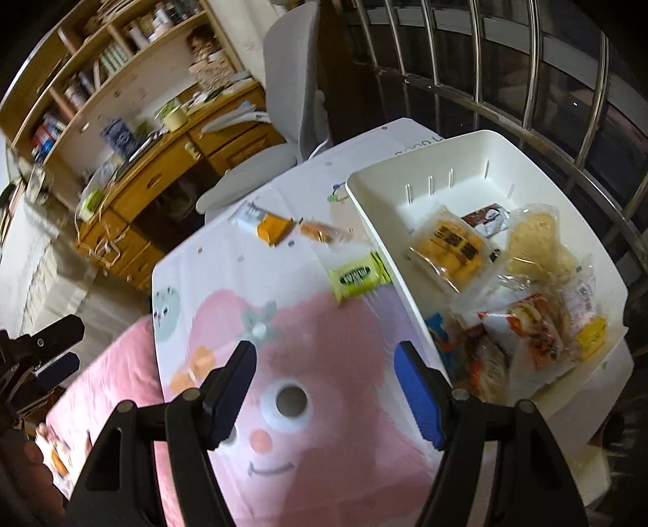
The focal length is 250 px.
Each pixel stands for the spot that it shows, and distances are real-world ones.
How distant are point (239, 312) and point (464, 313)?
0.294 m

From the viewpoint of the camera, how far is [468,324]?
21.6 cm

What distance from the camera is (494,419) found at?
60 mm

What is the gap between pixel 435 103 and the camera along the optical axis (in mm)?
436

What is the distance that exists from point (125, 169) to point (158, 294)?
87.1 centimetres

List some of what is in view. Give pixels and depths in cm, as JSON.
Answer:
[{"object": "small orange wrapped snack", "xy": [320, 232], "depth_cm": 34.6}, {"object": "white bin", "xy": [452, 153], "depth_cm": 27.7}, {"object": "yellow-green packet", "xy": [356, 277], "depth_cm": 29.4}, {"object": "white-and-orange pack", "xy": [267, 226], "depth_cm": 37.6}]

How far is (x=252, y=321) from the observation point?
33.0cm

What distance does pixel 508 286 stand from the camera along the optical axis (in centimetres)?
21.3

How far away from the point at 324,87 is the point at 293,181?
484 mm

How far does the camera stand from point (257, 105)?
2.626 ft

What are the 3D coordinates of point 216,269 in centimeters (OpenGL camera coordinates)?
(-18.6, 1.6, -39.8)

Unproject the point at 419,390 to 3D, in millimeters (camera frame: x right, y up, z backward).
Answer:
(36, -42, -82)

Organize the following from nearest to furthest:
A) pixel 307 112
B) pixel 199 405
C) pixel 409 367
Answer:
pixel 199 405 → pixel 409 367 → pixel 307 112

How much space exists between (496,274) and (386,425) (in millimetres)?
201

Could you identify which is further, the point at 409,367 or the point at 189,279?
the point at 189,279

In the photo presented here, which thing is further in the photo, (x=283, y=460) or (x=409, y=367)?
(x=283, y=460)

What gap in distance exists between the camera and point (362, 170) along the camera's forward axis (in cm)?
27.4

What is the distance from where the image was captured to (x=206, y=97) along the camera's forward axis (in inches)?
34.15
